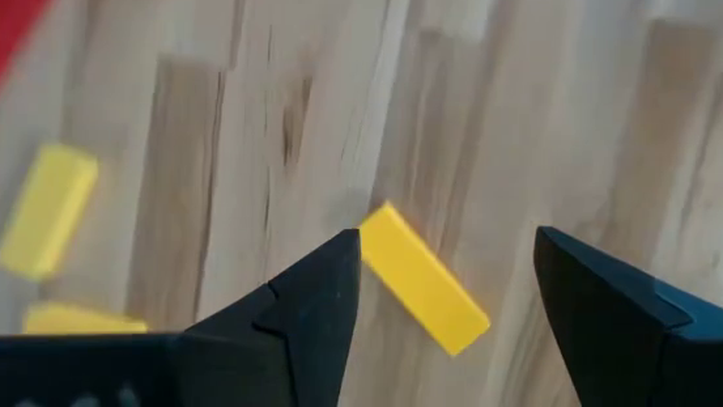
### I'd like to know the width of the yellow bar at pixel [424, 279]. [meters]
0.032 m

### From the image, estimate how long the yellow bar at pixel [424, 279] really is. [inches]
3.6 in

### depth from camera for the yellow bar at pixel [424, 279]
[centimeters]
23.3 cm

